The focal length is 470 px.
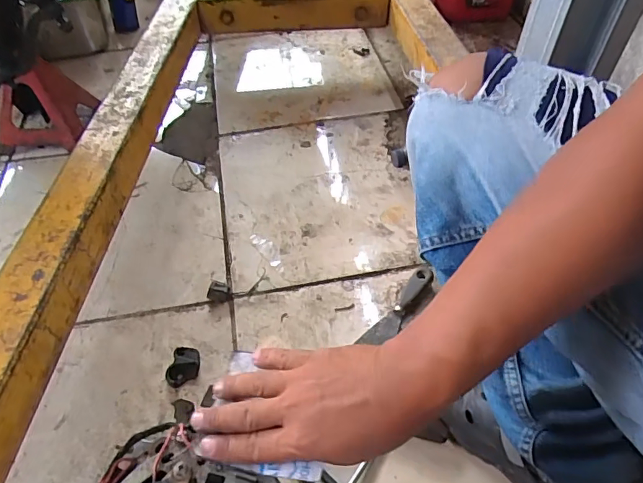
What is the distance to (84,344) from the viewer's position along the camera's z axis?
0.667m

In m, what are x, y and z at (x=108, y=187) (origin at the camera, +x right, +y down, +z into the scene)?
(-0.291, -0.073, 0.646)

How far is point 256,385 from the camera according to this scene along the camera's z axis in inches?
14.12

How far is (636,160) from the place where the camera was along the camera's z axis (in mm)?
232

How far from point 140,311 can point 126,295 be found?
39 mm

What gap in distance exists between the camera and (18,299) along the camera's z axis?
51.5cm

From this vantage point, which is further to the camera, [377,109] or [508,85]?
[377,109]

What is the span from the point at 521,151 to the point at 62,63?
1.082 meters

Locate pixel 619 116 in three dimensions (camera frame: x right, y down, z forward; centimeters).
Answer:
(15.7, -6.6, 24.9)

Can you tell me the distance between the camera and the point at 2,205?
2.723ft

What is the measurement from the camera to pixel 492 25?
1.238 metres

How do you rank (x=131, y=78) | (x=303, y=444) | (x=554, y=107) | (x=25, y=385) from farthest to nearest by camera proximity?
(x=131, y=78), (x=25, y=385), (x=554, y=107), (x=303, y=444)

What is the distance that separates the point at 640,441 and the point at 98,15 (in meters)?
1.225

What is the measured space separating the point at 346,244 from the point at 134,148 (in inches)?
14.38

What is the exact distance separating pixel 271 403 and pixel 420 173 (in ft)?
0.722

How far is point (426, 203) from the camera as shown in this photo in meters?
0.399

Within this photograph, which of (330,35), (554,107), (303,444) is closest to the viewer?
(303,444)

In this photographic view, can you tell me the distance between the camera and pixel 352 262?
759mm

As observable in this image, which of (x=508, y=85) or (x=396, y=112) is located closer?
(x=508, y=85)

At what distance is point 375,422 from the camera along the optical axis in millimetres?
302

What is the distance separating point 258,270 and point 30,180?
0.485 metres

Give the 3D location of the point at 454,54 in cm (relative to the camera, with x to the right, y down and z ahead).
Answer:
(23.5, -33.1, 83.5)
